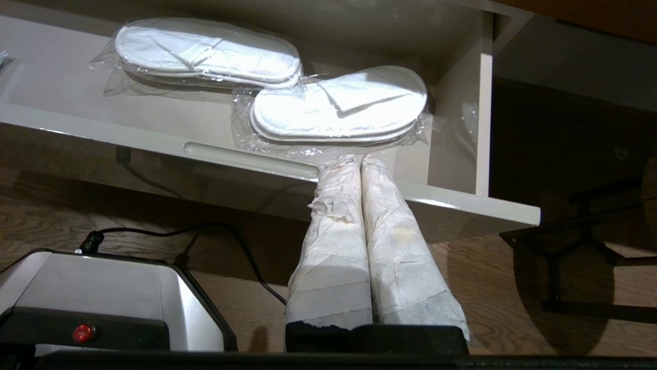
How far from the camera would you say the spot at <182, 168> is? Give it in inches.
about 12.9 inches

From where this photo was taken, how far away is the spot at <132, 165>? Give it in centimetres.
about 34.8 centimetres

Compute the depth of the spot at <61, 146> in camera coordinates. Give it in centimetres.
about 32.1 centimetres

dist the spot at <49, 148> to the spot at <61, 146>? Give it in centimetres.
about 2.4 centimetres

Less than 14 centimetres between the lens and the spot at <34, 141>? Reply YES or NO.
NO

